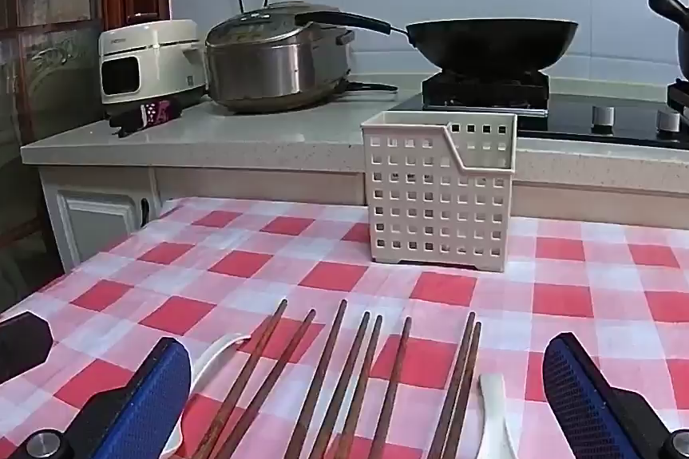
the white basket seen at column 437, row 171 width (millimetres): 142
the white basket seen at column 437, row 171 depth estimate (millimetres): 461
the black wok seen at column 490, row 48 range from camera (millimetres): 724
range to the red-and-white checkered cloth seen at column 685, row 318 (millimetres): 366
